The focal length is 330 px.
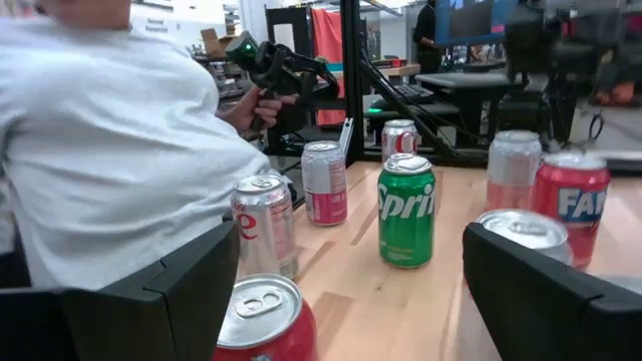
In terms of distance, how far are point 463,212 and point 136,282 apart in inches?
18.80

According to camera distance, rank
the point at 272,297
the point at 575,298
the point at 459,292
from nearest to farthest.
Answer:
the point at 575,298 → the point at 272,297 → the point at 459,292

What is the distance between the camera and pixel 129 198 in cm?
39.0

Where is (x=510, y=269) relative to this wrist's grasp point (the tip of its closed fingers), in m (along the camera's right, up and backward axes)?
(0.036, -0.004, 0.028)

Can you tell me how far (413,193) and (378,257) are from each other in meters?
0.093

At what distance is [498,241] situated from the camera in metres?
0.089

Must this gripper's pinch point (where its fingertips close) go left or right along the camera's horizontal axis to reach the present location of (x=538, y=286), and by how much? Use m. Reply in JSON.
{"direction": "right", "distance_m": 0.037}

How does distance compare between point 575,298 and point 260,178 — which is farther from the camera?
point 260,178

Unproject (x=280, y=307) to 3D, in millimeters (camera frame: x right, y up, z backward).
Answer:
(-27, -74, -192)

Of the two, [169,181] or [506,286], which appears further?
[169,181]

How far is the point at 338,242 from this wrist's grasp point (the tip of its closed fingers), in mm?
321

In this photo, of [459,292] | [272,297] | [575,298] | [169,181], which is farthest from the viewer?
[169,181]

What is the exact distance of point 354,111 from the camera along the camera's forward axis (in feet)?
2.564

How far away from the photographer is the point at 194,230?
43.5 cm

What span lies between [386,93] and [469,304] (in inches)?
22.01

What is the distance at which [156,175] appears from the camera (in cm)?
41.2

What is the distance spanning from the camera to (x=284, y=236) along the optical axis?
1.220ft

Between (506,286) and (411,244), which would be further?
(411,244)

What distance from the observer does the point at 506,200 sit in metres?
0.472

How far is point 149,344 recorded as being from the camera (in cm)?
5.7

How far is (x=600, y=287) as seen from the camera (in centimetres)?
6.6

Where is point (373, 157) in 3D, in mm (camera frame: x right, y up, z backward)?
(121, 60, -816)

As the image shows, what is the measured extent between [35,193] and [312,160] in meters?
0.329

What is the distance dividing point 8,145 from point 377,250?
1.446 feet

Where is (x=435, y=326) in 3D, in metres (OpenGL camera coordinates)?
(0.098, -0.128, -0.286)

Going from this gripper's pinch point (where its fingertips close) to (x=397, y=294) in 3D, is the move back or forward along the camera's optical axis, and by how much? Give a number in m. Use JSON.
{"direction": "forward", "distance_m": 0.218}

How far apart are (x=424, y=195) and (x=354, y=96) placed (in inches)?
18.19
